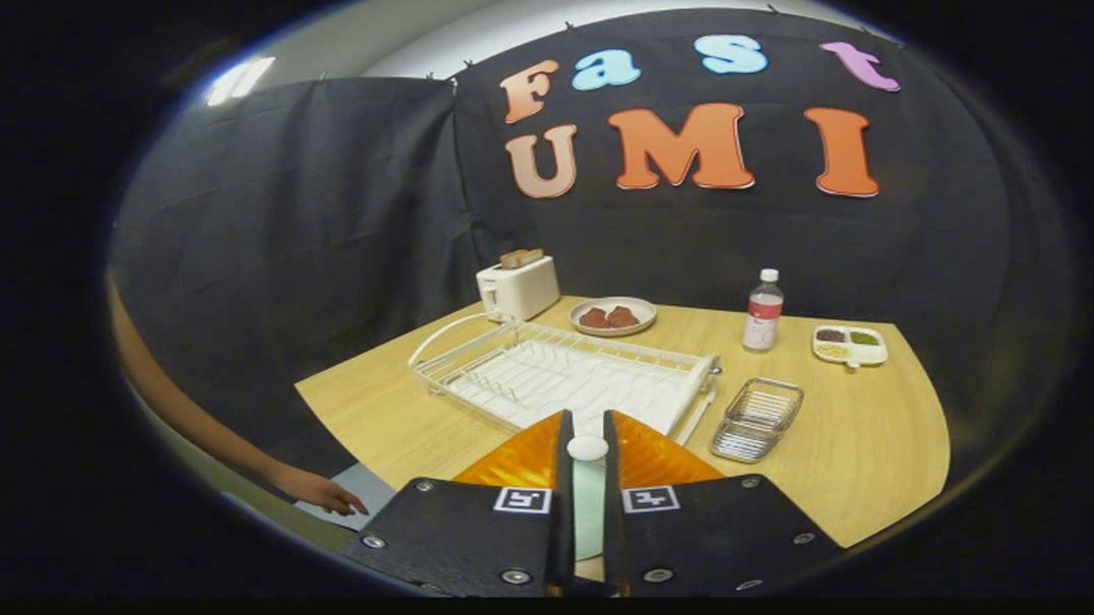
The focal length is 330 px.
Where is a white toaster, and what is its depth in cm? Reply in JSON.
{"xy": [519, 287], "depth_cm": 76.8}
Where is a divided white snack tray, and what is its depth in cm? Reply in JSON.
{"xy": [849, 345], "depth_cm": 44.8}
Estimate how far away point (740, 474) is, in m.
0.300
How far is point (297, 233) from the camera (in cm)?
75.6
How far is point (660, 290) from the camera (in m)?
0.898
